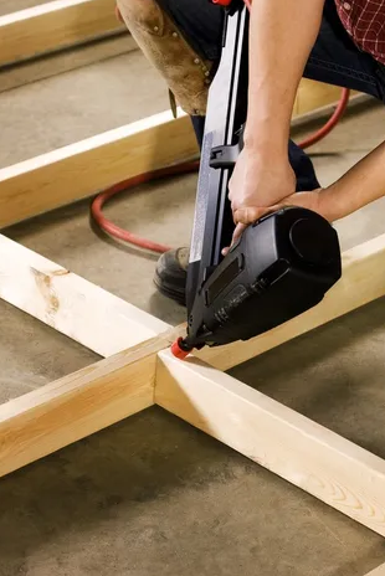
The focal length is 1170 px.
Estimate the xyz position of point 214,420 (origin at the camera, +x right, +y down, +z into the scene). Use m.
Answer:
(0.04, 0.23, 2.08)

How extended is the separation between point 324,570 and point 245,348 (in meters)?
0.55

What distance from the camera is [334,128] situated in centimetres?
328

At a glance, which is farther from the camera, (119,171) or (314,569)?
(119,171)

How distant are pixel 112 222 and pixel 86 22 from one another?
109 centimetres

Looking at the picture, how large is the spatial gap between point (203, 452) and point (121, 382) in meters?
0.19

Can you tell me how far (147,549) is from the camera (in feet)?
6.10

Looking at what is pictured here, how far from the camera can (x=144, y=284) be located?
101 inches

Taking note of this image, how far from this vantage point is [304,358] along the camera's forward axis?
7.72ft

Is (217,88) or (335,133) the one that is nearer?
(217,88)

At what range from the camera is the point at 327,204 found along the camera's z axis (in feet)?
6.26

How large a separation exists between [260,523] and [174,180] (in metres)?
1.26

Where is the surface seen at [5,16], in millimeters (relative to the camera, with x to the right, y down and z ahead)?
(-560, -813, 3508)

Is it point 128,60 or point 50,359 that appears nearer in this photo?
point 50,359

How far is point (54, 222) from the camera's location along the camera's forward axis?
110 inches

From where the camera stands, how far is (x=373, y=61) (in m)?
2.17

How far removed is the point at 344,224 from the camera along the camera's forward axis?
2.81 m

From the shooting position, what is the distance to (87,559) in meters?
1.83

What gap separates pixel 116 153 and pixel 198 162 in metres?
0.25

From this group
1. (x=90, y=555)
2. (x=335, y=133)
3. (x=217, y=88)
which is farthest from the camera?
(x=335, y=133)

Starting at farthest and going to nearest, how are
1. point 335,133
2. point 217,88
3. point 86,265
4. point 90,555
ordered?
point 335,133
point 86,265
point 217,88
point 90,555

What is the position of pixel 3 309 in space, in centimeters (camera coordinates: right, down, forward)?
(-40, 5, 246)

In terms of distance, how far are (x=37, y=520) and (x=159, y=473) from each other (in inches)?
9.3
